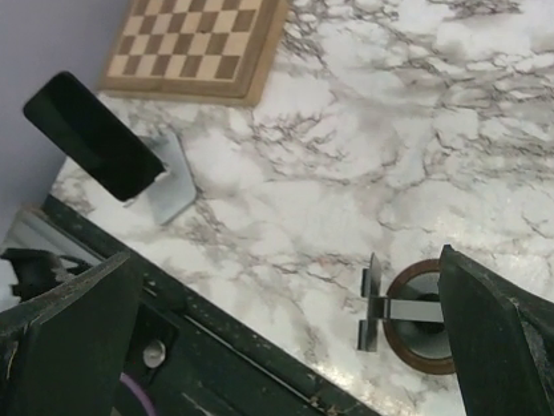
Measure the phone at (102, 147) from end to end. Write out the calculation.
True size ≈ 14.4 cm
Endpoints: (42, 89), (145, 188)
Size in pixels = √((145 − 42)² + (188 − 89)²) = 143 px
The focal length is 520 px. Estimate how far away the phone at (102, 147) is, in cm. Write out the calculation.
Depth = focal length × true size / size in pixels = 520 × 14.4 / 143 = 52.4 cm
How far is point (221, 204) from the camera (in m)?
0.589
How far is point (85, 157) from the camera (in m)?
0.552
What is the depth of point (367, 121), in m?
0.523
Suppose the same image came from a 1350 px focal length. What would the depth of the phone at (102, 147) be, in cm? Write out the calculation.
Depth = focal length × true size / size in pixels = 1350 × 14.4 / 143 = 135.9 cm
